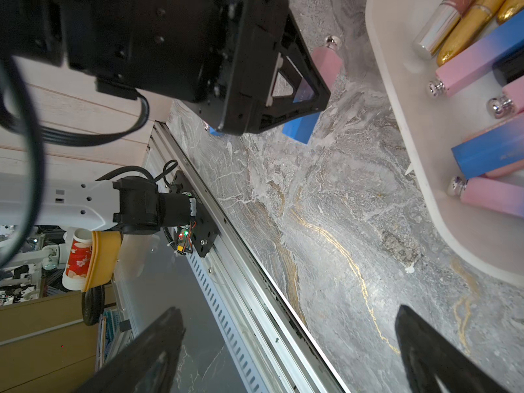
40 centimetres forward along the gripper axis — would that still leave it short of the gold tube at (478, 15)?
No.
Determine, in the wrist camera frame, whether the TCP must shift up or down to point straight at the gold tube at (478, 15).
Up.
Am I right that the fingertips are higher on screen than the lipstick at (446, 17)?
No.
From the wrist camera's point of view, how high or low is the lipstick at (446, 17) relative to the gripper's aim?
Up by 13 centimetres.
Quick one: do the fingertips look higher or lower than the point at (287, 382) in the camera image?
Higher.
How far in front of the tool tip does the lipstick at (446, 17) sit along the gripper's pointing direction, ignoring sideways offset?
17 centimetres.
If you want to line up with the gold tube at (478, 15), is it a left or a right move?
Right.
